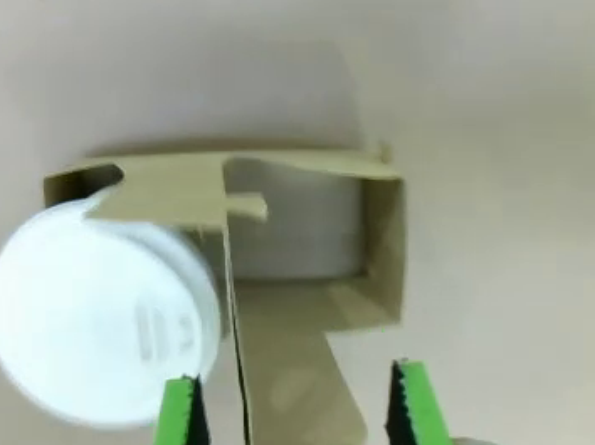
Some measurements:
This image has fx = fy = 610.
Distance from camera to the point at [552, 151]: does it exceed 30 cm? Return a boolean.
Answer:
True
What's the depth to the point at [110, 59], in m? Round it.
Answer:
0.35 m.
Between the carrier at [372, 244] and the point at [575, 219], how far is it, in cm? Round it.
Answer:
15 cm.
